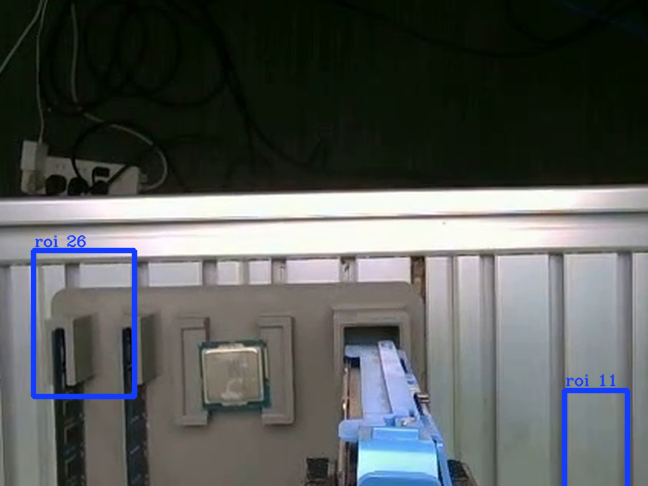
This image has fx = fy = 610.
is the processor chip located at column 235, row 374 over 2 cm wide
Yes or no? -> yes
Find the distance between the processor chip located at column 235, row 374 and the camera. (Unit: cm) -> The depth is 32.7 cm.
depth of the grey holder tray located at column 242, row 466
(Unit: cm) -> It's about 33.8 cm away.
